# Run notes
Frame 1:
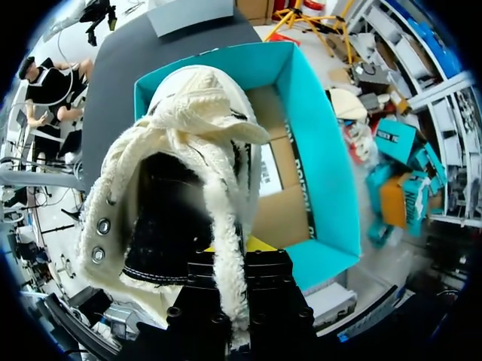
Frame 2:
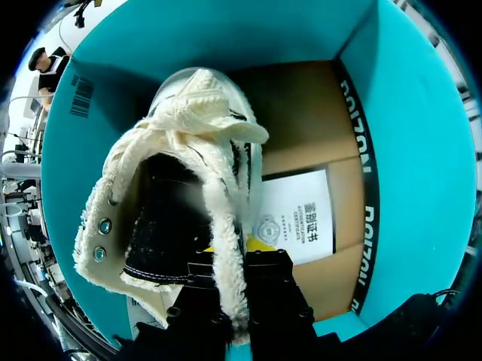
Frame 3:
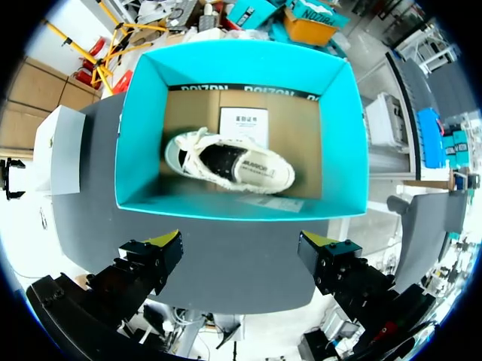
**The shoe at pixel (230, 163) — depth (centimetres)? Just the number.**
26.2

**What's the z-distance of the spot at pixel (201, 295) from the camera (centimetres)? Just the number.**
35.2

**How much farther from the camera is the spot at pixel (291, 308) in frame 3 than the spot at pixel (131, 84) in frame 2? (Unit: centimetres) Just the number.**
22.8

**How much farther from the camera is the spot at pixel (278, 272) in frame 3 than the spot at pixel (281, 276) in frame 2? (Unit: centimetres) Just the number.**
28.5

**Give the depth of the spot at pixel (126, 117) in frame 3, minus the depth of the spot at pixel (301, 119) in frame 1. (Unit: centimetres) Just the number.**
-7.8

